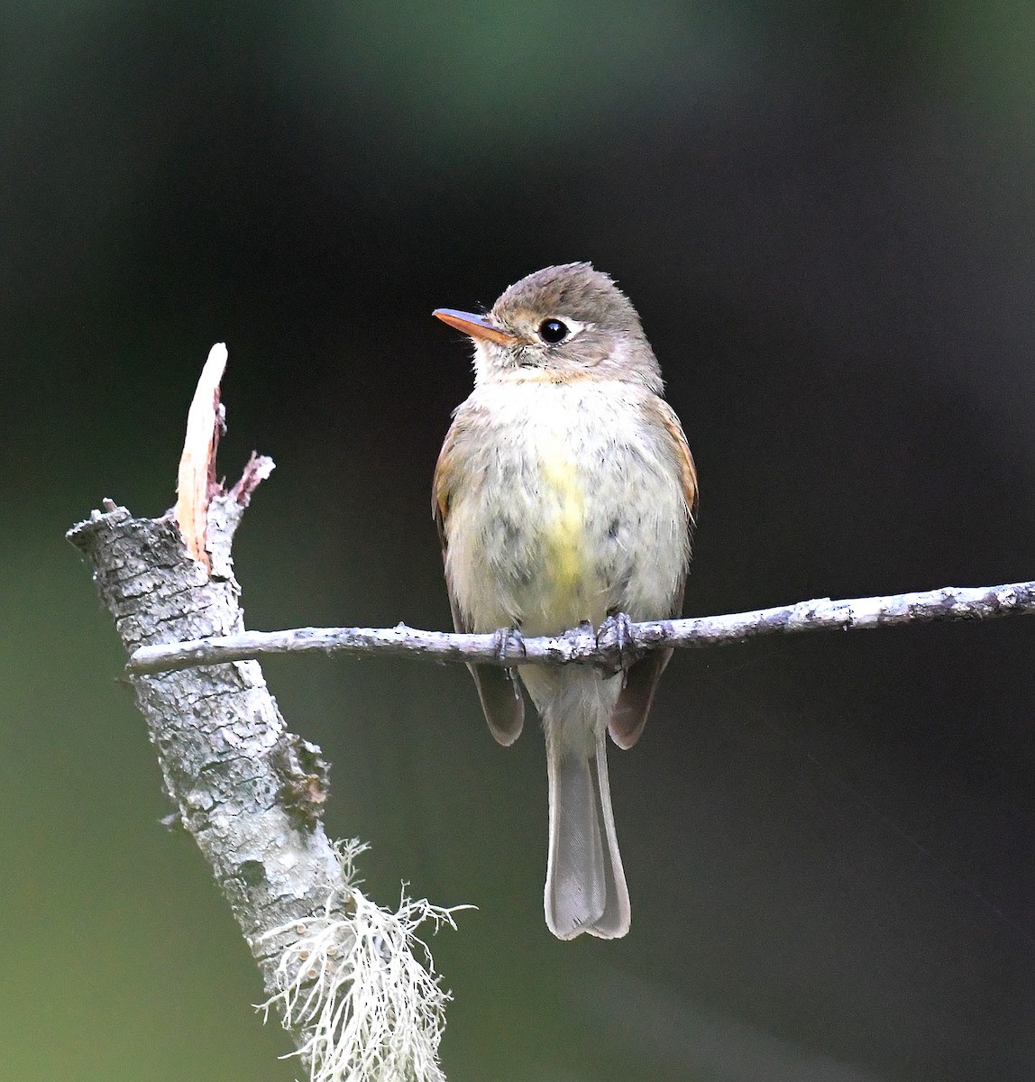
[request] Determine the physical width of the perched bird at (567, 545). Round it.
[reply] 0.05 m
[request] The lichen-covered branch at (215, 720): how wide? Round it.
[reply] 0.02 m
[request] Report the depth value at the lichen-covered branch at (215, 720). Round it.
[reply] 0.29 m
